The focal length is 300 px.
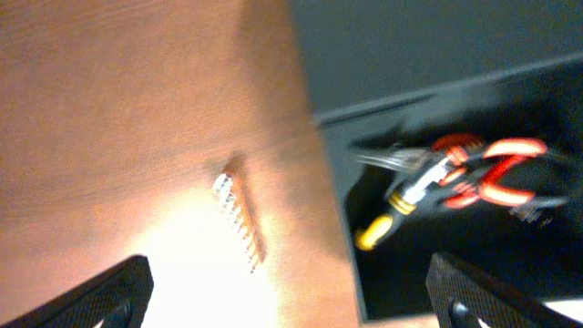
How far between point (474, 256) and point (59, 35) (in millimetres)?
465

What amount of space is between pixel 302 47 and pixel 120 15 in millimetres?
192

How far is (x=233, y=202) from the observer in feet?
1.01

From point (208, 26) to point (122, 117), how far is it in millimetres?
130

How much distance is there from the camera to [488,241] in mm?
302

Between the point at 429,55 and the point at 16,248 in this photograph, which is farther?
the point at 16,248

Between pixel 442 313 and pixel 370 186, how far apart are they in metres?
0.21

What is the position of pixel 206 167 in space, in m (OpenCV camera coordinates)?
(-0.091, 0.003, 0.312)

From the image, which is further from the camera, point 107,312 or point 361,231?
point 361,231

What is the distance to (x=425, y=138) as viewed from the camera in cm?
27.5

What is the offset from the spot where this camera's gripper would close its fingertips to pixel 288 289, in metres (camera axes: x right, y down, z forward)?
(-0.005, 0.115, 0.257)

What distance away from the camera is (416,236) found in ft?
1.01

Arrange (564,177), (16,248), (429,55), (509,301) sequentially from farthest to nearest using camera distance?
(16,248) > (564,177) > (429,55) > (509,301)

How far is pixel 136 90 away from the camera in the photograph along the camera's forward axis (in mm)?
295

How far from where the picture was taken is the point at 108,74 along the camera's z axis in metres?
0.29

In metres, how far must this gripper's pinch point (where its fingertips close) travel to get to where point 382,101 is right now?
0.14

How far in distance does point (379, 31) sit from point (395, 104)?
49 millimetres

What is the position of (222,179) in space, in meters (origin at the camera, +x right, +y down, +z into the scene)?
(-0.071, 0.015, 0.297)

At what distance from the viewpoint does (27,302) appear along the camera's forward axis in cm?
40.5

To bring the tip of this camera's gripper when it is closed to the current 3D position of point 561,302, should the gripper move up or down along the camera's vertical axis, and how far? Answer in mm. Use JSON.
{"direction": "down", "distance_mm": 73}

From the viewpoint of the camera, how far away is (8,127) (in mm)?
323

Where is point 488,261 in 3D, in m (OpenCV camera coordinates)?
(0.188, 0.093, 0.282)

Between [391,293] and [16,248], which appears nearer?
[391,293]

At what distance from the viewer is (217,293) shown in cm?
36.5

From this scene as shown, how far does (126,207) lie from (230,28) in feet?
0.75

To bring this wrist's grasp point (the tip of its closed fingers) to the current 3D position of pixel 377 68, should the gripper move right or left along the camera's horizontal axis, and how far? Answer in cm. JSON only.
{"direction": "right", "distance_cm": 5.6}

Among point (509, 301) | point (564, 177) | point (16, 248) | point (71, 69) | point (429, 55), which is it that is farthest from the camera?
point (16, 248)
